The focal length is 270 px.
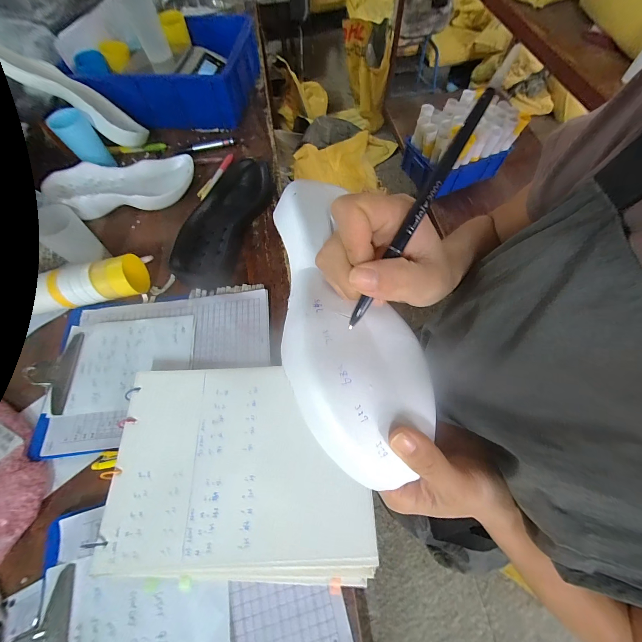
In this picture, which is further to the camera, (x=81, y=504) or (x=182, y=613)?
(x=81, y=504)

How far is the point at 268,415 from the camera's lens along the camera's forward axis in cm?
34.5

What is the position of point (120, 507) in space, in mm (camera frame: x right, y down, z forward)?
(-217, 202, 294)

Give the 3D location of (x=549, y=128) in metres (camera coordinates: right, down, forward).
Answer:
(1.515, -1.276, 1.804)

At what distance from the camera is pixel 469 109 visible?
4.379 feet

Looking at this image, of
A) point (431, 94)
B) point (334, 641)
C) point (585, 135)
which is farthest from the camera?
point (431, 94)

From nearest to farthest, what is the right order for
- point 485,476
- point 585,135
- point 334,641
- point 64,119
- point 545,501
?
point 545,501 < point 485,476 < point 585,135 < point 334,641 < point 64,119

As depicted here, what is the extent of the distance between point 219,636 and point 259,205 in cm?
58.7

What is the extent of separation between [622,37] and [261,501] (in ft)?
4.071

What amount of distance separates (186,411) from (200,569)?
0.532ft

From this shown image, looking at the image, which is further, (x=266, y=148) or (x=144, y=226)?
(x=266, y=148)

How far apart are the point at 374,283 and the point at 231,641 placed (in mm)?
367

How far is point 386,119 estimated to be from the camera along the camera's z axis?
1880mm

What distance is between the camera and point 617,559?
0.433 feet

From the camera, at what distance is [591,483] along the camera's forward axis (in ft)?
0.448

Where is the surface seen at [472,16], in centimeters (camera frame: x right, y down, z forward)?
(95.6, -191.5, 171.1)

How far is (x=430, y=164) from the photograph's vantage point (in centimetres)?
140.1

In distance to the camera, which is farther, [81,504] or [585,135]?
[81,504]

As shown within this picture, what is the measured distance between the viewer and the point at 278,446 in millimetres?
330

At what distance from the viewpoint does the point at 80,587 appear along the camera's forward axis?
0.278 m

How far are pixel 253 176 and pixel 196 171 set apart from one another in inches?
5.37

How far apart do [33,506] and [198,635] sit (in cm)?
22.9

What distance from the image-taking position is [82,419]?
0.352 m
